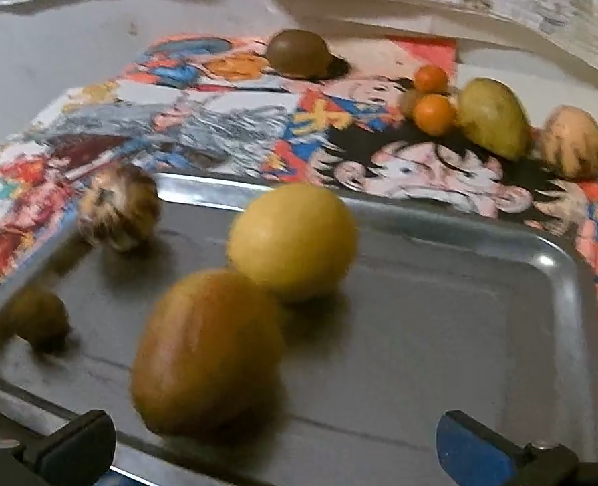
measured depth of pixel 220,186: 32.1 centimetres
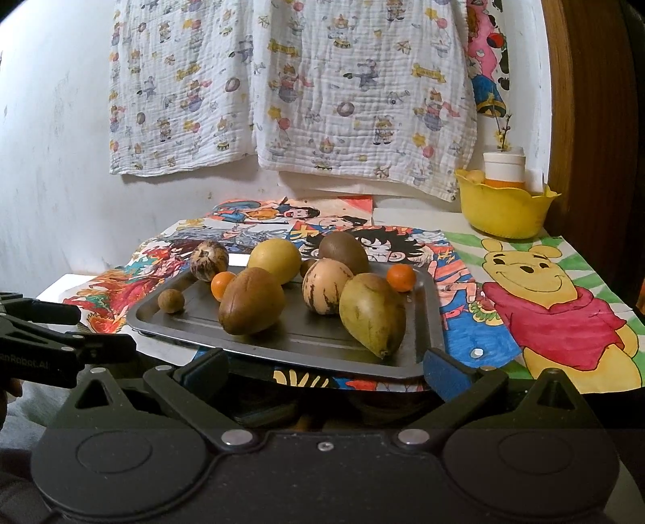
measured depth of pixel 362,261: 32.9 centimetres
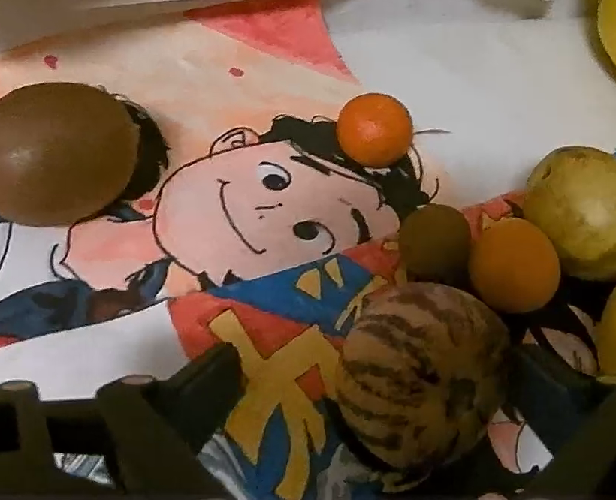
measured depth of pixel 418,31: 32.8 centimetres
